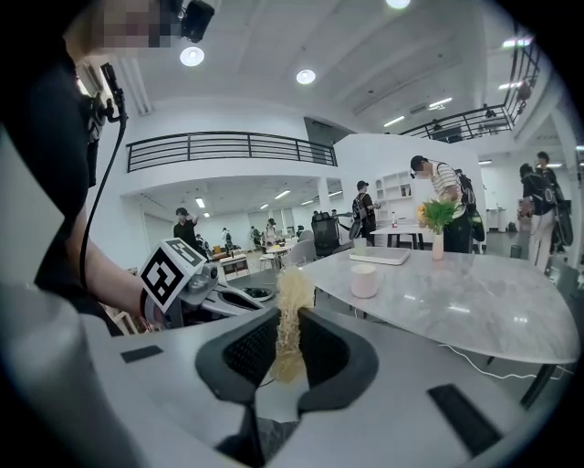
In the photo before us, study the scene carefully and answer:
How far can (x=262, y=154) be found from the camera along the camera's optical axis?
3227 millimetres

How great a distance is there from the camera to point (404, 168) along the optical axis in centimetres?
255.7

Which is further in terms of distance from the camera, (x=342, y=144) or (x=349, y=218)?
(x=342, y=144)

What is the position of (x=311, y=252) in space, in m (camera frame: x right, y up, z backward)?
(0.244, -0.174, -1.682)

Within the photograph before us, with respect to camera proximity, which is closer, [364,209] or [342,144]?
[364,209]

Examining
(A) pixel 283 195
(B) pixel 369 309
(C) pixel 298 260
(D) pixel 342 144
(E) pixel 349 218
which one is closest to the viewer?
(B) pixel 369 309

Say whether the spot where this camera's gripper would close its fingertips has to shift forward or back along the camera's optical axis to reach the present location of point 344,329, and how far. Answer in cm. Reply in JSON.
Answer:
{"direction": "back", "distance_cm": 4.1}

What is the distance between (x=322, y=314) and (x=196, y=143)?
394.5cm

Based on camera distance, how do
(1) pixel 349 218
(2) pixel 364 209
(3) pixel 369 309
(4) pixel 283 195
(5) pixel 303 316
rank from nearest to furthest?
(5) pixel 303 316
(3) pixel 369 309
(2) pixel 364 209
(1) pixel 349 218
(4) pixel 283 195

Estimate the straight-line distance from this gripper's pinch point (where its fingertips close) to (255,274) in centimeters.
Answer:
300.5

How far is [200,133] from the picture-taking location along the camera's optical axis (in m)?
2.455

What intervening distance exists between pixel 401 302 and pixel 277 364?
15.98 inches

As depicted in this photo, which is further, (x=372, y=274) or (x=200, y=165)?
(x=200, y=165)

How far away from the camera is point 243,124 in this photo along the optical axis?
9.739ft

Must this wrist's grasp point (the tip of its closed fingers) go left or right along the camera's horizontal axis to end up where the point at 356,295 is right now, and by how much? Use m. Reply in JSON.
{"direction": "right", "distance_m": 0.218}

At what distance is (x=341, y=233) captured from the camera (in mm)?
3296

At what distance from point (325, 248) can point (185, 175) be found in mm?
3327

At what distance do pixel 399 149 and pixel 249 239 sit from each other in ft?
19.438

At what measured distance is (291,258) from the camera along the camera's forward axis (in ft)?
5.114

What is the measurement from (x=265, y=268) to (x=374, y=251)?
9.175 feet

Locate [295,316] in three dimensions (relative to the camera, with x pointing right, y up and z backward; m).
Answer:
(0.003, -0.060, -0.098)

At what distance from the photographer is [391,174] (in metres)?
2.841

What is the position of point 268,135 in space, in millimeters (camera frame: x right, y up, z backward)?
(-636, 2838, -3273)

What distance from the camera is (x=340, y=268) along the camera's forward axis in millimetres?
687

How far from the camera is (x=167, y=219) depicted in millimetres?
3743

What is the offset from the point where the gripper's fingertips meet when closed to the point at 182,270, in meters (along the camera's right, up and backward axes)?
(-0.126, 0.014, -0.035)

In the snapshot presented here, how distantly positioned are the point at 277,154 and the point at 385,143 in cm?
290.6
